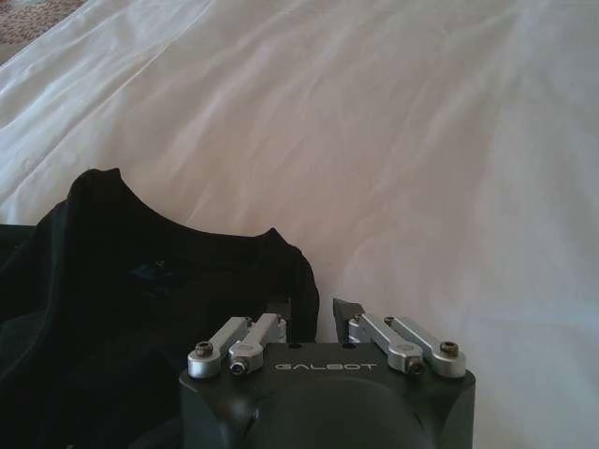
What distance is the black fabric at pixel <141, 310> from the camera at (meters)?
About 0.247 meters.
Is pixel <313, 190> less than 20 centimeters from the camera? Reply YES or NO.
NO
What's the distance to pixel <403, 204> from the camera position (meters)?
Maybe 0.274 meters.
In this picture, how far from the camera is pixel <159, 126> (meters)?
0.371 meters or so.
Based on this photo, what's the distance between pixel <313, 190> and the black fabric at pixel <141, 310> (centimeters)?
I get 15.5 centimeters.
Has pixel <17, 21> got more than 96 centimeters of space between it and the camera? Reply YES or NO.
YES
